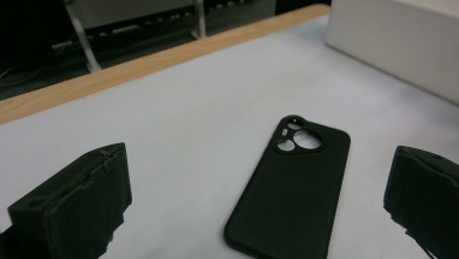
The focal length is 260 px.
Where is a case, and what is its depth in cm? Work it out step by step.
Pixel: (293, 194)
Opposite edges: (253, 174), (335, 210)
Apparent size = √((335 − 253)² + (210 − 174)²) = 90 px
True size ≈ 7.5 cm
Distance from the camera = focal length × true size / apparent size = 260 × 7.5 / 90 = 21.7 cm
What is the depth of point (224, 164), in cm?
25.8
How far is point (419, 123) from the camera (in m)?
0.302
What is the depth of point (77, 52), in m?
1.755
